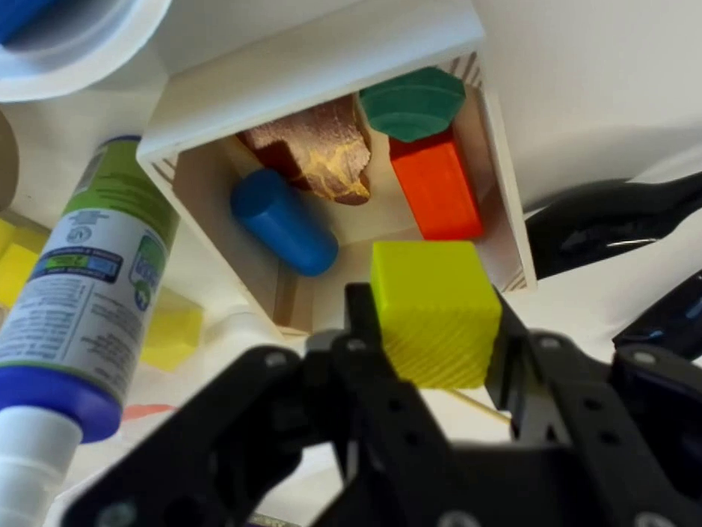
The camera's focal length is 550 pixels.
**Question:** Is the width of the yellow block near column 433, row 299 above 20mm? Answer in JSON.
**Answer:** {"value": true}

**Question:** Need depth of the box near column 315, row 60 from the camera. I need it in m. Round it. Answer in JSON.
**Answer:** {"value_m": 0.19}

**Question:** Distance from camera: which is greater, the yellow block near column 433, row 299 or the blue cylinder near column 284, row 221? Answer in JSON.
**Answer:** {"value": "blue cylinder"}

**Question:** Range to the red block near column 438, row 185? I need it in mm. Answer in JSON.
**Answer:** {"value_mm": 236}

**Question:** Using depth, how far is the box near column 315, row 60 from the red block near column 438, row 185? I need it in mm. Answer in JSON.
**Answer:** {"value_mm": 80}

